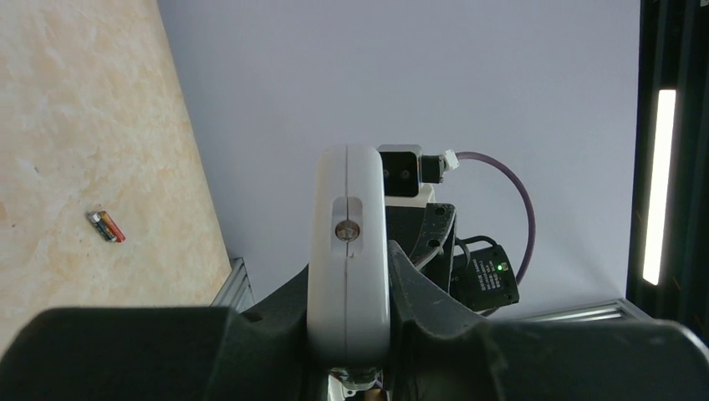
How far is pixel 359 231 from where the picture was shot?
0.252 ft

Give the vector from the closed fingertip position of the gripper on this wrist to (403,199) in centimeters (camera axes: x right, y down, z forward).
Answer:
(3.8, -2.0, 16.9)

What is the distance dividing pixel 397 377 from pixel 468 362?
0.05 m

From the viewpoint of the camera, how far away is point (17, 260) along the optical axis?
12.07 inches

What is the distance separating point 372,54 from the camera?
2.382ft

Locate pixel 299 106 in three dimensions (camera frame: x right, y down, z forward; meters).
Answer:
(-0.126, -0.195, 0.748)

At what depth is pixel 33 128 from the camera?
34.4 centimetres

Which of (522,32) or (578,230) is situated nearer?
(522,32)

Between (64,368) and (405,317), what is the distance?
0.06m

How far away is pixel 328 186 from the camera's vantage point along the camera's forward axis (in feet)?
0.27

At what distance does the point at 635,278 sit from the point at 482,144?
2229mm

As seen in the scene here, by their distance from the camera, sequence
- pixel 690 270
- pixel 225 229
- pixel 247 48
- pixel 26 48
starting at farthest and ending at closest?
1. pixel 690 270
2. pixel 225 229
3. pixel 247 48
4. pixel 26 48

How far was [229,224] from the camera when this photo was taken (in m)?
0.81

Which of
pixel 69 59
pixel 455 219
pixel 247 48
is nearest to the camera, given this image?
pixel 455 219

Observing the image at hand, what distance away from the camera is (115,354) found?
0.03m

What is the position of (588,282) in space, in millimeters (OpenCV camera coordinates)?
(579, 209, 910)

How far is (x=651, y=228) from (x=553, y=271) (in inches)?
73.33

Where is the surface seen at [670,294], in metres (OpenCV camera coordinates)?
(1.927, 0.585, 2.222)

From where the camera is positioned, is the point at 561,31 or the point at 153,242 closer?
the point at 153,242

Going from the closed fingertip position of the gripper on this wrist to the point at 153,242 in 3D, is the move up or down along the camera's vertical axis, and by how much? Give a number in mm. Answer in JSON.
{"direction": "down", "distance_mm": 41}

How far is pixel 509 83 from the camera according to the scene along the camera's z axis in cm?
75.5

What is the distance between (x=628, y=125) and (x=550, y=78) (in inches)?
8.59

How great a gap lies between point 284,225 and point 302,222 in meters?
0.04

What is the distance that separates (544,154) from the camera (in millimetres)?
804

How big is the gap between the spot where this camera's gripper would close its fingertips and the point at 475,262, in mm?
215

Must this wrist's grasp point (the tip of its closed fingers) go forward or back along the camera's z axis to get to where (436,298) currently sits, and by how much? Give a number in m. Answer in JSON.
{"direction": "back", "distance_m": 0.056}

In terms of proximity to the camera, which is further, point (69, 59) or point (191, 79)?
point (191, 79)
